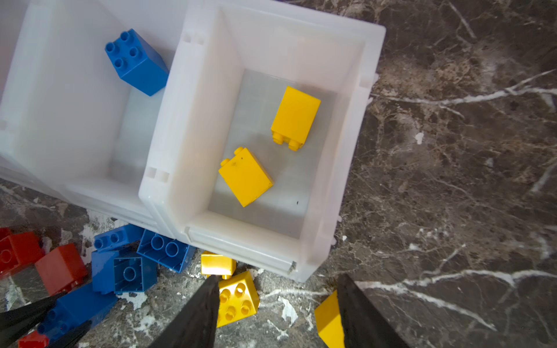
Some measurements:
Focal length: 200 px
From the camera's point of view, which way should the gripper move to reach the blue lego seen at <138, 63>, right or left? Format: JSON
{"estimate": "left"}

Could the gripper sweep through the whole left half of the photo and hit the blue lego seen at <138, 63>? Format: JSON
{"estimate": "yes"}

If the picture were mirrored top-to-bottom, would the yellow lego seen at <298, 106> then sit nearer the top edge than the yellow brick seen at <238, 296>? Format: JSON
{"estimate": "no"}

